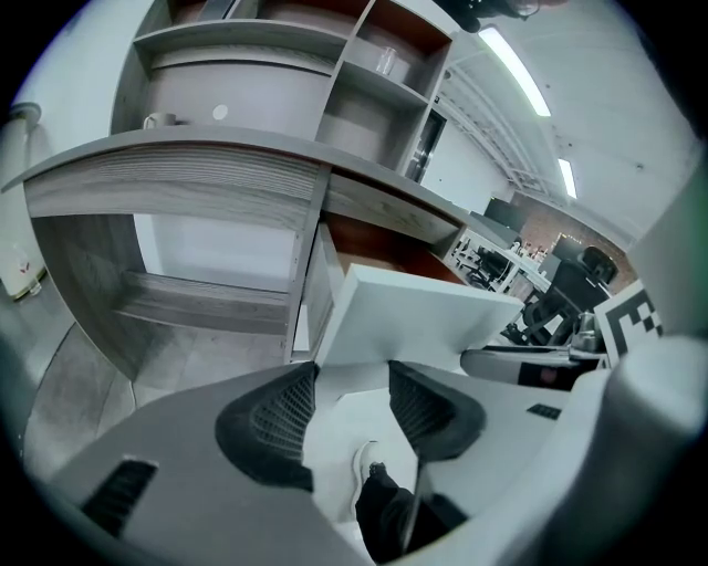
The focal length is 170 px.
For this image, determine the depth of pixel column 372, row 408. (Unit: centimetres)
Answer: 58
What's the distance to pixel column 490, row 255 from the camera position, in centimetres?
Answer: 224
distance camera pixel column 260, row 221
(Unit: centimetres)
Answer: 15
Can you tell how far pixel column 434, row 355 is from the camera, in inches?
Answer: 4
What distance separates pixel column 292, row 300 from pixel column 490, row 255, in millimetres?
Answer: 3103
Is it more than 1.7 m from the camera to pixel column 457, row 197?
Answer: Yes
